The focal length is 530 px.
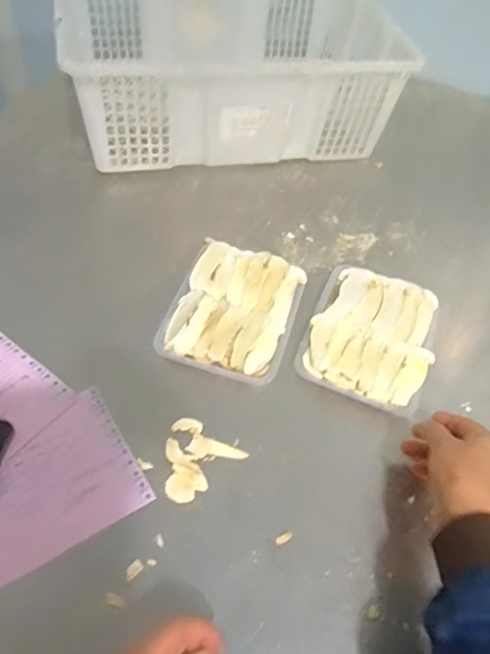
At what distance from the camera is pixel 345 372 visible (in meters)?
0.564

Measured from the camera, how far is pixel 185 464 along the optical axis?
1.666 feet

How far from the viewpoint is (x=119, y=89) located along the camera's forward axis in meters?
0.642

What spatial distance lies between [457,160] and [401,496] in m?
0.579

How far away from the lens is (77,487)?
48.9 cm

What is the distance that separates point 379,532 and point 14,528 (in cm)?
32.2

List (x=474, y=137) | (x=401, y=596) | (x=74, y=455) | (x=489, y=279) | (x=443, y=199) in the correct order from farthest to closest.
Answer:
(x=474, y=137), (x=443, y=199), (x=489, y=279), (x=74, y=455), (x=401, y=596)

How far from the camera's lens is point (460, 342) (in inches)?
25.06

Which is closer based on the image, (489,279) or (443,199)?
(489,279)

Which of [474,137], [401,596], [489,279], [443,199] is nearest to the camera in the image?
[401,596]

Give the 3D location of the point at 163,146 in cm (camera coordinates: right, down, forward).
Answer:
(-11.1, -24.6, 72.4)

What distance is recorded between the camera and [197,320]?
582 mm

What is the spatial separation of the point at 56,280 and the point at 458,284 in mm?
507

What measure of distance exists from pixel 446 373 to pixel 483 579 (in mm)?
287

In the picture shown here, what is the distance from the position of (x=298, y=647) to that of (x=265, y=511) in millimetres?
109

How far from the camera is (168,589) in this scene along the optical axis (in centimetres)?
44.5

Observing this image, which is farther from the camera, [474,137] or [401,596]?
[474,137]

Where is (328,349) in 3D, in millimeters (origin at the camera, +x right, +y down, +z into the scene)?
(90, 24, 574)

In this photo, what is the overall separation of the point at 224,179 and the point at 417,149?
329 millimetres

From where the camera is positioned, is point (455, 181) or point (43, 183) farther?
point (455, 181)

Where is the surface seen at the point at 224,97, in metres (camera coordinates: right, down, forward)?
(-0.026, -0.293, 0.677)

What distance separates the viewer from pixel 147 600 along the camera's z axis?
1.442 ft

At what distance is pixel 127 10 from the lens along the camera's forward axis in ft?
2.820
